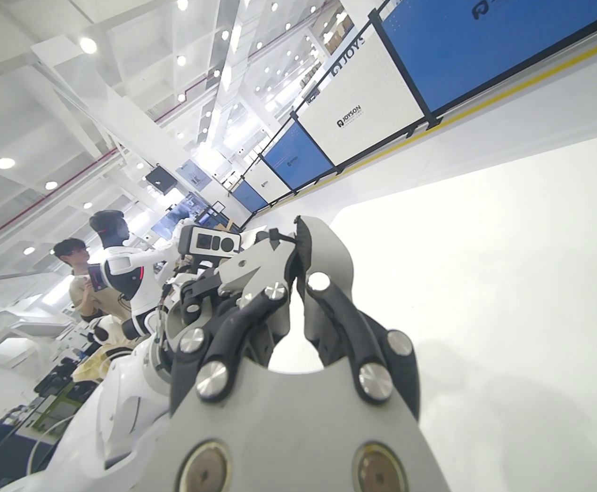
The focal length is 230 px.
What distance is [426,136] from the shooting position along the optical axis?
1978mm

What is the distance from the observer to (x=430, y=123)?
6.718 ft

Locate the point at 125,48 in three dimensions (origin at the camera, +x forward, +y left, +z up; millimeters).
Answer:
(4721, 4023, 4638)

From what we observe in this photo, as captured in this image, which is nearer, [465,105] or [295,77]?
[465,105]

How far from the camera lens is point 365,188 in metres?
2.19

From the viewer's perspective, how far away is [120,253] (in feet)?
4.59

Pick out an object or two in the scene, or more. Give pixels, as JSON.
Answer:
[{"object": "black strip", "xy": [274, 234]}]

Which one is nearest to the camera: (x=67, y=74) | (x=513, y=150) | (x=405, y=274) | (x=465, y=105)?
(x=405, y=274)

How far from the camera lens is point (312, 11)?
6023mm

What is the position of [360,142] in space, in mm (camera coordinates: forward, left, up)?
(2630, -818, 1329)

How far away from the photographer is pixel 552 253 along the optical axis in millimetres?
241

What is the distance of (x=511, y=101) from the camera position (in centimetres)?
143.1

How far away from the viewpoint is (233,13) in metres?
5.48

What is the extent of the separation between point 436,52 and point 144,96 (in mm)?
7307

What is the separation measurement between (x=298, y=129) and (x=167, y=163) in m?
3.83

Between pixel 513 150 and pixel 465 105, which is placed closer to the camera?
pixel 513 150

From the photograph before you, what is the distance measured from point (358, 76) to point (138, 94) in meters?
6.63

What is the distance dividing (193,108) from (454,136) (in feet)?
24.35
